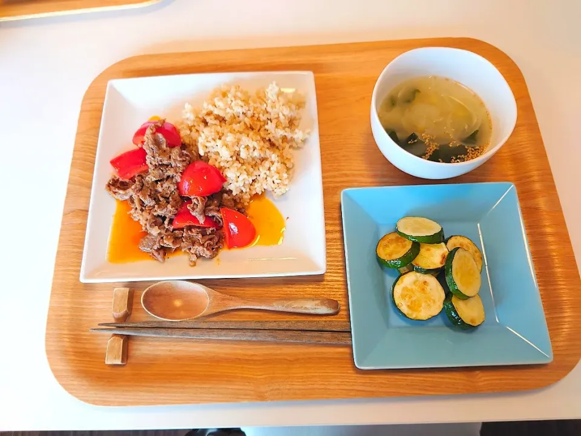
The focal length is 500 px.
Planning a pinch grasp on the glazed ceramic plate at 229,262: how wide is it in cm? 21.2
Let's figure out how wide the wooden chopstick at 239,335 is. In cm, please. 0.7
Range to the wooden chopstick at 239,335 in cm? 40.2
